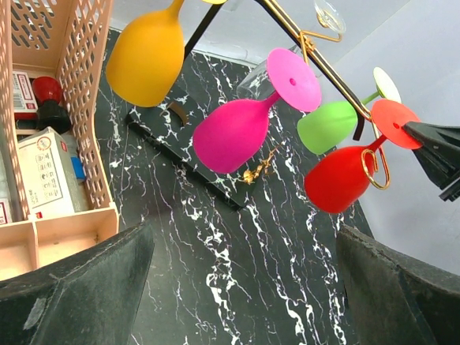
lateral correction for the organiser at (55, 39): left
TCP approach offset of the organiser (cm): 33.7
